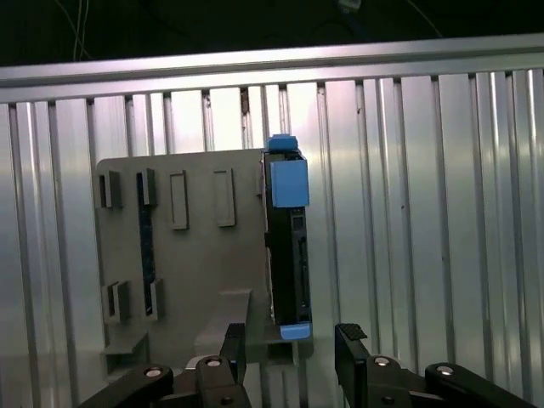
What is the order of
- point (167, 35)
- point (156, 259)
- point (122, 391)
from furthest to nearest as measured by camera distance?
point (167, 35) → point (156, 259) → point (122, 391)

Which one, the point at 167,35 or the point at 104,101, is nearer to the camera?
the point at 104,101

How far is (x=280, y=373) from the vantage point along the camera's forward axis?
35.2 centimetres

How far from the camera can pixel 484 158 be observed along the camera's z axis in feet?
1.157

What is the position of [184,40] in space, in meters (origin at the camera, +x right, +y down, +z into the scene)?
(-0.295, -0.581, 1.161)

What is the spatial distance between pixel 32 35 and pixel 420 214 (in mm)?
1419

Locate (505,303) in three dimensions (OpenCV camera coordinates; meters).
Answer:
(0.250, 0.101, 0.355)

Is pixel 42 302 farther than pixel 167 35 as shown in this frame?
No

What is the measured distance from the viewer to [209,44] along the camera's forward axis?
116.1 centimetres

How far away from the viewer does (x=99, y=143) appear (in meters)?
0.347

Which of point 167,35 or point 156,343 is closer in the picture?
point 156,343

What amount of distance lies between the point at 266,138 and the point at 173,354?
242mm

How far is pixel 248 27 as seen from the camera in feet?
3.810

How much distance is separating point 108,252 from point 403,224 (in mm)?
308

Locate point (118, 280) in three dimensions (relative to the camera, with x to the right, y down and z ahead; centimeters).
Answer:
(-15.4, 7.3, 34.1)

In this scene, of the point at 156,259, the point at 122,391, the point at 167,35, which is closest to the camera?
the point at 122,391

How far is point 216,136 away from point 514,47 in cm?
32.5

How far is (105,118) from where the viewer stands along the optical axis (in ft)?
1.137

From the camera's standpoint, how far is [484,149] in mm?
352

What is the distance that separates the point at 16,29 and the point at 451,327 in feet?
5.083

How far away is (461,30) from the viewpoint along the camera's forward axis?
1168 mm

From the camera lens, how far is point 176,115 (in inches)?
13.68

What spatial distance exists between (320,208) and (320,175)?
34 millimetres
